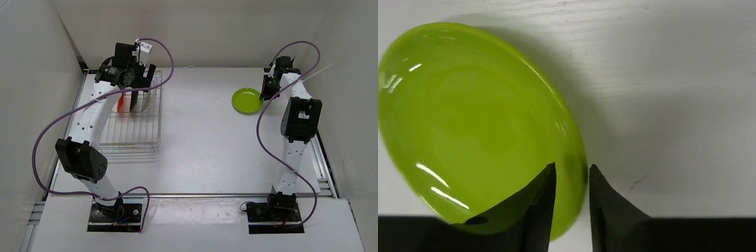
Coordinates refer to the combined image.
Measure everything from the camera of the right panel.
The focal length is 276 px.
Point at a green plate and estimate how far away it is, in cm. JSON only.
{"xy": [472, 123], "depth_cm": 18.2}
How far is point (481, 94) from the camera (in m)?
0.170
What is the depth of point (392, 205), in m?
0.238
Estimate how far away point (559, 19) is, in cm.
14.8
